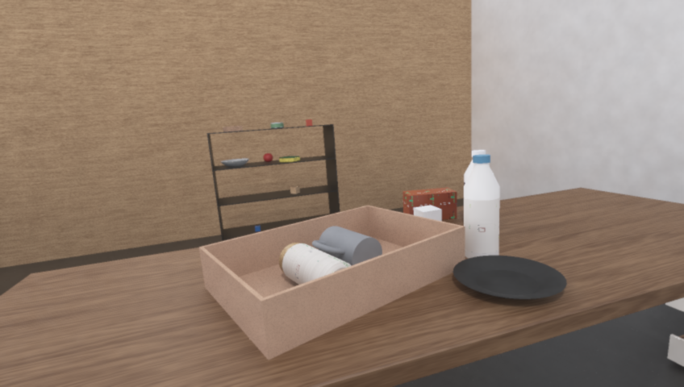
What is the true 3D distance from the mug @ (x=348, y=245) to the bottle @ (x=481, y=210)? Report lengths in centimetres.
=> The distance from the mug @ (x=348, y=245) to the bottle @ (x=481, y=210) is 24.8 cm.
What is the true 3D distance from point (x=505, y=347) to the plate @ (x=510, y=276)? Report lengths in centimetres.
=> The distance from point (x=505, y=347) to the plate @ (x=510, y=276) is 15.9 cm.
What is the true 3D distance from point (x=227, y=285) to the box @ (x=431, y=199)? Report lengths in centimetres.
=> The distance from point (x=227, y=285) to the box @ (x=431, y=199) is 58.1 cm.
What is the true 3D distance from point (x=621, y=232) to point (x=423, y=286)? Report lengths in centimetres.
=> The distance from point (x=621, y=232) to point (x=423, y=286) is 49.4 cm.
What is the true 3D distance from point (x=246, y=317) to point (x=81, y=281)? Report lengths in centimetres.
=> The distance from point (x=246, y=317) to point (x=81, y=281) is 44.9 cm.
